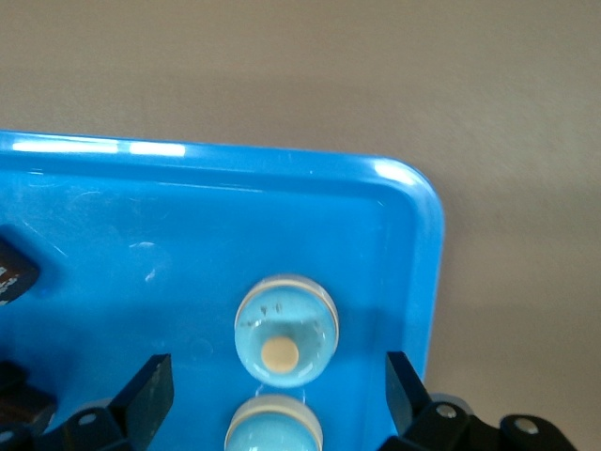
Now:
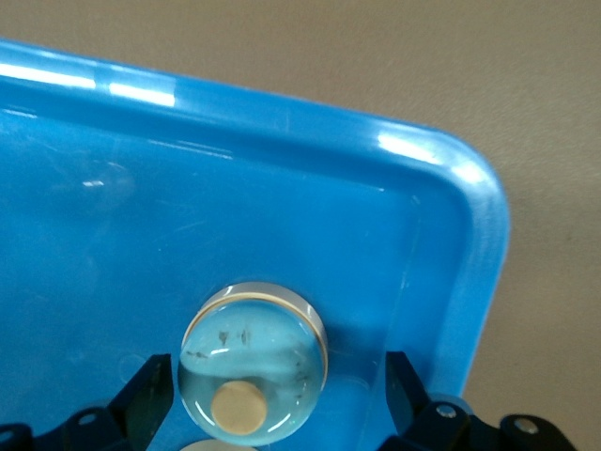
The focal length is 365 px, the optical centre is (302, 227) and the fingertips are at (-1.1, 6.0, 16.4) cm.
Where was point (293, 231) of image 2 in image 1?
[303, 236]
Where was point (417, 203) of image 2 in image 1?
[382, 207]
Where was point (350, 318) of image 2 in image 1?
[352, 295]
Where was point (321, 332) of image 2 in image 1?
[331, 305]
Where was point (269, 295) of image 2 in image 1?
[292, 281]
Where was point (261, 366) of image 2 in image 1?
[291, 326]
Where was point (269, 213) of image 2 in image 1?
[284, 225]
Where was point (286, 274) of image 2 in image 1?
[302, 267]
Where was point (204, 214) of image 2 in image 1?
[238, 231]
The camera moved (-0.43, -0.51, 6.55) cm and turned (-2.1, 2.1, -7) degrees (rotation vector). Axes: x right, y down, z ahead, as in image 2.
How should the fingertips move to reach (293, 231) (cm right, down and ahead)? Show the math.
In image 1: (303, 236)
Lens distortion: small
Corrected for the turn = (303, 236) rotated by (2.1, -2.1, 7) degrees = (289, 222)
Parallax in y = 222 − 231 = -9 px, too small to triangulate
Depth by eye ≈ 15.4 cm
Right of the camera = (x − centre x) × depth / focal length = (293 − 302) × 15.4 / 365 = -0.4 cm
Down from the camera = (y − centre y) × depth / focal length = (231 − 227) × 15.4 / 365 = 0.2 cm
Offset = (right, down, depth) − fingertips = (-0.4, 0.2, 15.4) − (-1.1, 6.0, 16.4) = (0.7, -5.8, -1.0) cm
Is that point where the fingertips would close? no
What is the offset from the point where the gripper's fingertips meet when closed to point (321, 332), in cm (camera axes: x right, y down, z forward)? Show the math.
In image 1: (331, 305)
Lens distortion: small
Corrected for the turn = (331, 305) rotated by (2.1, -2.1, 7) degrees = (309, 293)
Parallax in y = 293 − 332 = -39 px
Pixels from centre = 293 − 227 = 66 px
Depth = (focal length × move down − pixels from centre × move ahead) / parallax = (365 × (-0.51) − 66 × 6.55) / (-39) = (-186.15 − 432.3) / (-39) = -618.45 / (-39) = 15.9 cm
Right of the camera = (x − centre x) × depth / focal length = (321 − 302) × 15.9 / 365 = 0.8 cm
Down from the camera = (y − centre y) × depth / focal length = (332 − 227) × 15.9 / 365 = 4.6 cm
Offset = (right, down, depth) − fingertips = (0.8, 4.6, 15.9) − (-1.1, 6.0, 16.4) = (1.9, -1.4, -0.5) cm
Is that point where the fingertips would close? maybe
